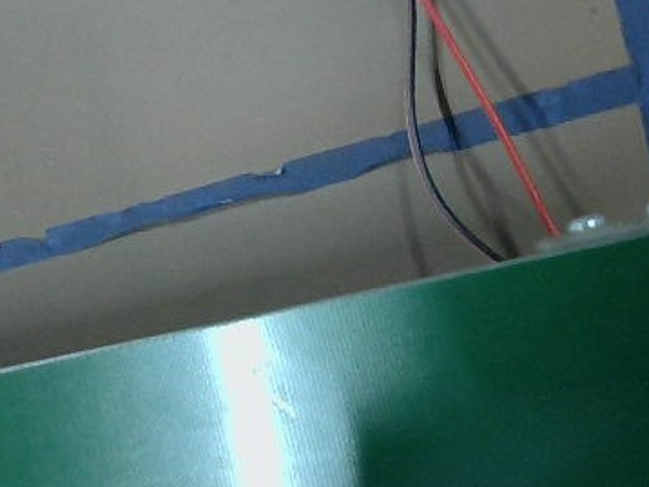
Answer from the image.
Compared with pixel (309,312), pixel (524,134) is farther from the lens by 4.9cm.
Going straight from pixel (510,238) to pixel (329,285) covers 5.5cm.
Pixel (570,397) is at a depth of 15.3cm.
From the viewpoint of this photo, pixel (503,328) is 15.6cm away.
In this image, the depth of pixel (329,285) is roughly 24.4cm.
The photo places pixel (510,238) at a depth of 22.2cm.
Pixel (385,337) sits 16.5cm from the camera.
